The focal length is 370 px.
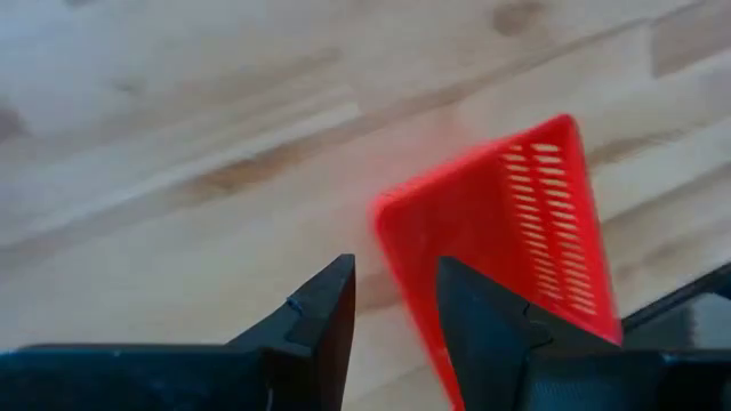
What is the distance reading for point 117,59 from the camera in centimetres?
17.4

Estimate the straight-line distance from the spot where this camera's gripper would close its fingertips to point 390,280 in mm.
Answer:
138

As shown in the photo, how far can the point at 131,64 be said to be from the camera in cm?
17.6

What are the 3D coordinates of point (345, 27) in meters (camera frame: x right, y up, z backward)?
(-0.012, 0.098, -0.200)

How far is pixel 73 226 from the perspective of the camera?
0.18 m

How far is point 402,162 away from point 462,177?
3.7cm

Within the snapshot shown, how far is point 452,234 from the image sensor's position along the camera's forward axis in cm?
22.7

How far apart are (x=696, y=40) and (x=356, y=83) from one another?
0.862 ft

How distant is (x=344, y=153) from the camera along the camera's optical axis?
216 mm

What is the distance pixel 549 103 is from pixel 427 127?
9.1 cm

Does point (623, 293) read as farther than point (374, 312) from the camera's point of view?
Yes

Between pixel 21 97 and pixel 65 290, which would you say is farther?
pixel 65 290

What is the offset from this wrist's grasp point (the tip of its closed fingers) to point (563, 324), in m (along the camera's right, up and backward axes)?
(0.025, -0.002, 0.043)

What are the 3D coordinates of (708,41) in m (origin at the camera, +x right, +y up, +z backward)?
(0.255, 0.126, -0.275)

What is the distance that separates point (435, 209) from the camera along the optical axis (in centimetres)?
22.3

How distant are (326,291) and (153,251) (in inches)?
6.33

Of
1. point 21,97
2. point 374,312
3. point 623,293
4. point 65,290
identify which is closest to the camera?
point 21,97

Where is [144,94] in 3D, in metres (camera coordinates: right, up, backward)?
(-0.110, 0.057, -0.180)

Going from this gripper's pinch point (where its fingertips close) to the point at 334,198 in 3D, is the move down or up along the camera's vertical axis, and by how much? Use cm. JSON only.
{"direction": "up", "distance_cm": 2.6}

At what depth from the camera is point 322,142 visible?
0.692 feet

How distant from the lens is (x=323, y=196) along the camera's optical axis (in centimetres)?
21.8

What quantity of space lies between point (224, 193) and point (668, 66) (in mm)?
323

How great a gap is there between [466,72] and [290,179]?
12.5cm

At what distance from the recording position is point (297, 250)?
0.727 ft

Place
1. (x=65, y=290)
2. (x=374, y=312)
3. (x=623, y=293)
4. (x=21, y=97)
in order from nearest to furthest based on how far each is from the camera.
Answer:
(x=21, y=97) → (x=65, y=290) → (x=374, y=312) → (x=623, y=293)

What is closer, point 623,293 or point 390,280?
point 390,280

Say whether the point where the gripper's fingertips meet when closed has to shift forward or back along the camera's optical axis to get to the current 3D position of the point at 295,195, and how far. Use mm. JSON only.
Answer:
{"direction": "forward", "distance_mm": 104}
